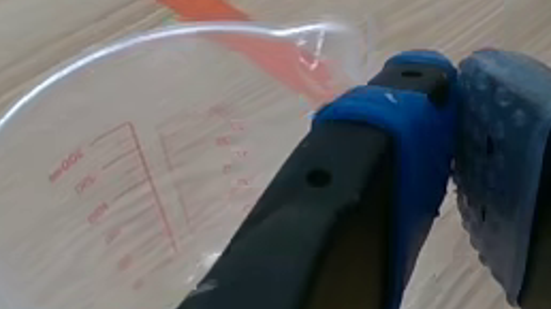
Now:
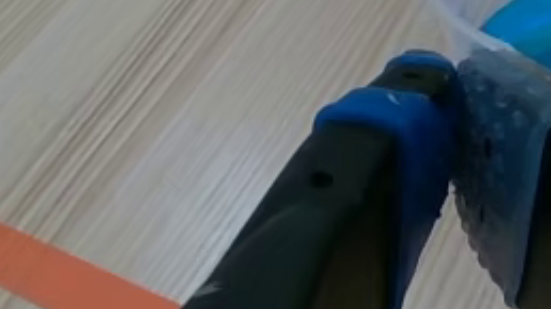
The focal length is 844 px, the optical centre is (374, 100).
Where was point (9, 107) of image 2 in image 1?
out of view
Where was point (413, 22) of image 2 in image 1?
out of view
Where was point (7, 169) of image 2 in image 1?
out of view
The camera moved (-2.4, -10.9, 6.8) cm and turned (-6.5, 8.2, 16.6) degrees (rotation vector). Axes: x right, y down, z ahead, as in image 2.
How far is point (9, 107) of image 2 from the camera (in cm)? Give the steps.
Same point in image 1: out of view, so can't triangulate
Estimated depth ~ 34.5 cm
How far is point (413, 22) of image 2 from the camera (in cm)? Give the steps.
Same point in image 1: out of view, so can't triangulate
Estimated depth ~ 33.4 cm
